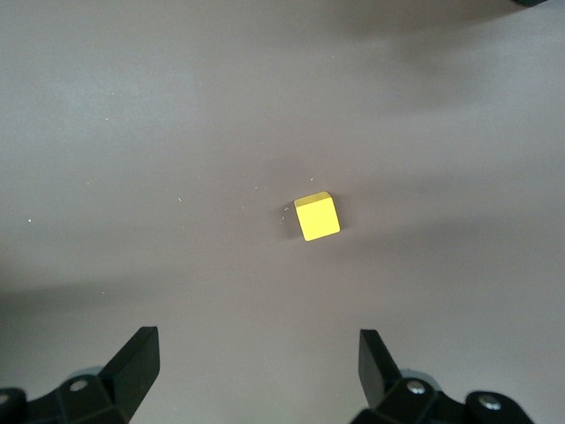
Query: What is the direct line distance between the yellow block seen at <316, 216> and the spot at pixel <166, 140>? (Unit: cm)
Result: Roughly 23.0 cm in a straight line.
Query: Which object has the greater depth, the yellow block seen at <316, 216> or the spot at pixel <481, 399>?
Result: Looks like the yellow block seen at <316, 216>.
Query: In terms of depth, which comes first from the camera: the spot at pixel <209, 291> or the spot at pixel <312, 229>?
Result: Pretty sure it's the spot at pixel <312, 229>.
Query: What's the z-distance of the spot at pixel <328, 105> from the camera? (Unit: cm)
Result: 46.3 cm or so.
